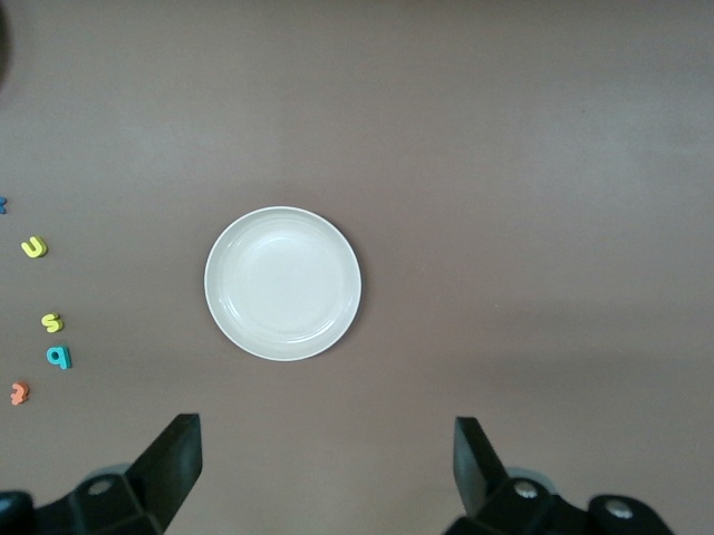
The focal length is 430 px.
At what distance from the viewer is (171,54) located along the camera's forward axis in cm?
53.3

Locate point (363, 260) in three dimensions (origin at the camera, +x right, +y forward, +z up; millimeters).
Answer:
(4, 563, 12)

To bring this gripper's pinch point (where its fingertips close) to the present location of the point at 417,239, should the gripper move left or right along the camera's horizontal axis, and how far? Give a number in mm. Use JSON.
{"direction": "right", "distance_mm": 86}

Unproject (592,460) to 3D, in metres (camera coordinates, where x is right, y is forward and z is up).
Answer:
(0.322, 0.591, -0.265)

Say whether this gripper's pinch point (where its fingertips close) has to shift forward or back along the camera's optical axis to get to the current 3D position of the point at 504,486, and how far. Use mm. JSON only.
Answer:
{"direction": "back", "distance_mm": 57}

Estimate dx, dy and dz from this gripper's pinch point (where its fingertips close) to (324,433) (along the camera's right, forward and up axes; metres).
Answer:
(-0.039, 0.435, -0.168)

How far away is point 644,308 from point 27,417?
0.861m

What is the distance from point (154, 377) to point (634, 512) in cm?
61.5

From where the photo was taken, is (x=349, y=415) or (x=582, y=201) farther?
(x=349, y=415)

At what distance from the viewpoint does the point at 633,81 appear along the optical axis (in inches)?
20.62

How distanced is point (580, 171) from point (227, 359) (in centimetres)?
52.3

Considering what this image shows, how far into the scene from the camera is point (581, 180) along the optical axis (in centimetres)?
54.2

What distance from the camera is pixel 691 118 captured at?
52.8cm

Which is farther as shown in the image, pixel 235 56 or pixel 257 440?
pixel 257 440

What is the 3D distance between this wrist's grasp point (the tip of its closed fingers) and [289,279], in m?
0.413

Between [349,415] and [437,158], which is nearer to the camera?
[437,158]

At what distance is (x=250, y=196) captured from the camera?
0.555 m

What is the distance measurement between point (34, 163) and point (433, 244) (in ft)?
1.739

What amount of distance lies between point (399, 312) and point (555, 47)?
38.0 centimetres

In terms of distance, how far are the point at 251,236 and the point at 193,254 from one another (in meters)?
0.084

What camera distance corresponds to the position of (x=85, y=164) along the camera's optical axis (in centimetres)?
55.5

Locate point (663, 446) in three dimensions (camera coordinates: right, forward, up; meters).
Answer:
(0.416, 0.586, -0.243)

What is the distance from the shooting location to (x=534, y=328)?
56.9cm

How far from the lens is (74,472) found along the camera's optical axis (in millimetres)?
617

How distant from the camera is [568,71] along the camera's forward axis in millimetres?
524
